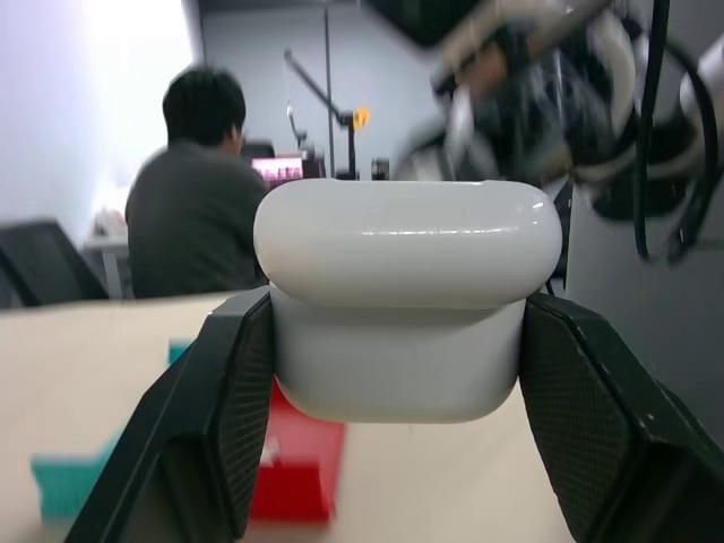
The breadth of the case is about 1.9in.
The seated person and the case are 35.6in apart.
